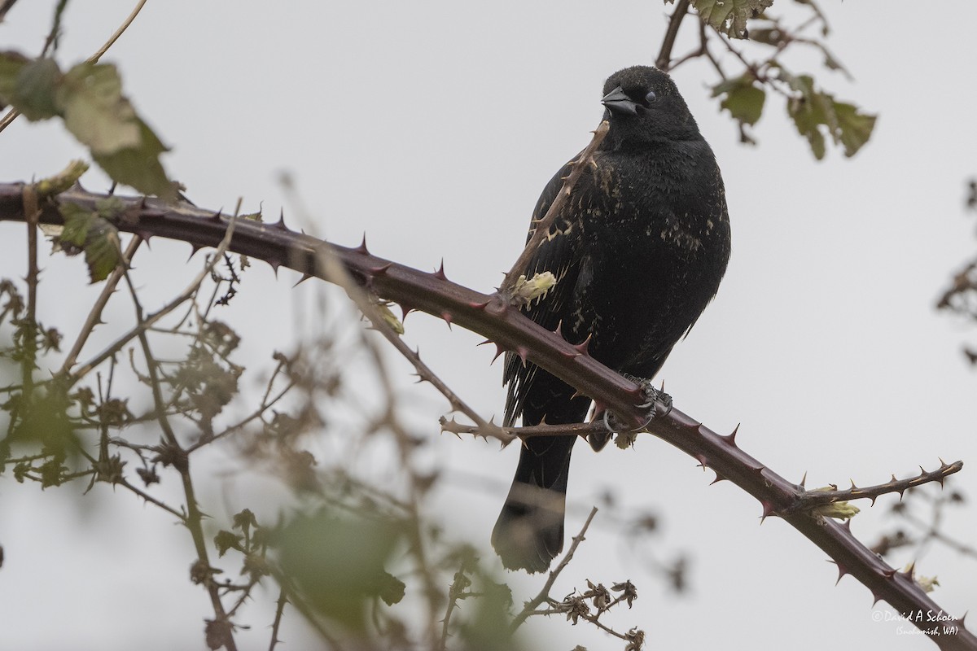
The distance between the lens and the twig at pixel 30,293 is 67.8 cm.
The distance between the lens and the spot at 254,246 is 77.6 cm.
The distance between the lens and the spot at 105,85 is 65.3 cm.
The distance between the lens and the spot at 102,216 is 73.0 cm.
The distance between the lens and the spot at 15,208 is 71.7 cm.
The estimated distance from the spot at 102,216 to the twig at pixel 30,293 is 6.6 cm.
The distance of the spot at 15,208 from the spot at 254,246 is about 11.6 cm.
